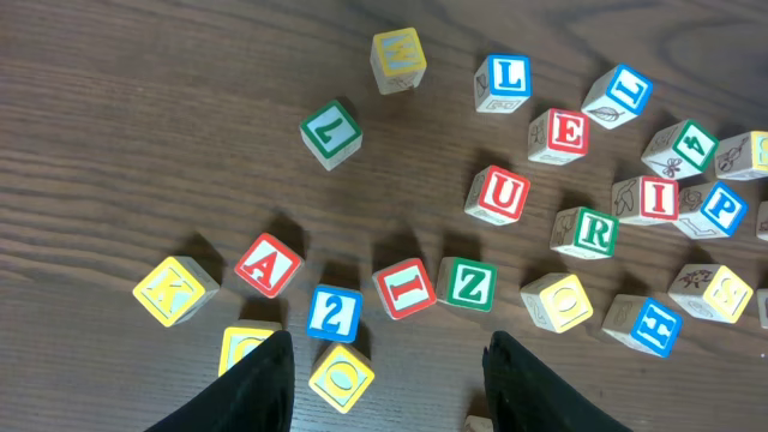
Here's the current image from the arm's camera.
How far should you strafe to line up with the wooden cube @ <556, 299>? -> 0.111 meters to the right.
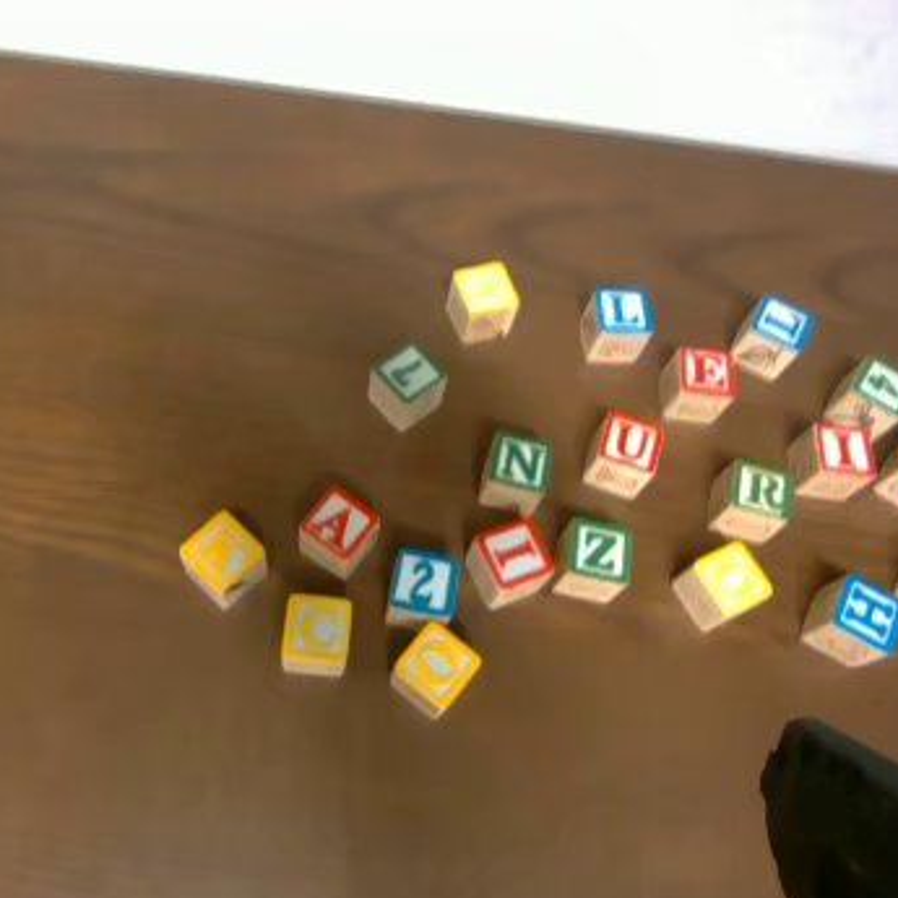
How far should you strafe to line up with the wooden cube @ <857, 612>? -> 0.242 meters to the right.
